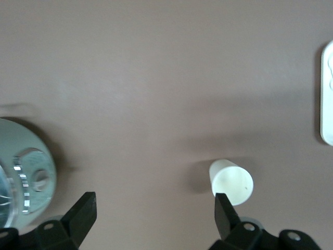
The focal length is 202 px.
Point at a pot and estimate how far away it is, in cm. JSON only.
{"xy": [35, 180], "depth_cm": 37.1}
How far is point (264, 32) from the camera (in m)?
0.416
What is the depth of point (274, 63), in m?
0.425
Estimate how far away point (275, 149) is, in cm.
45.1
